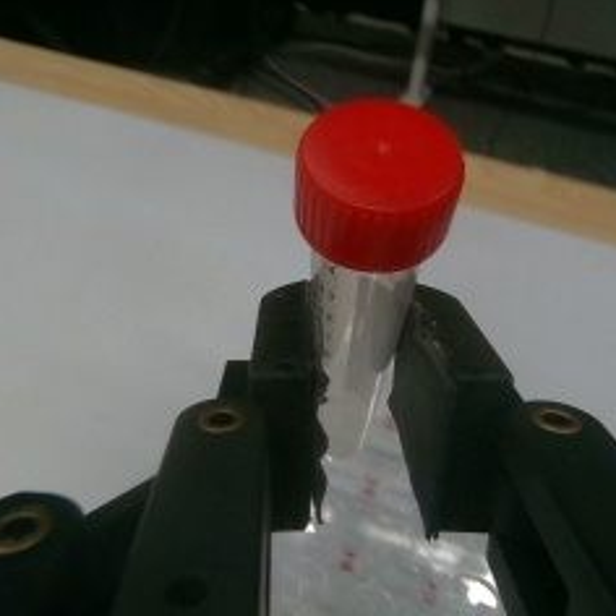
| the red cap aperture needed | 16mm |
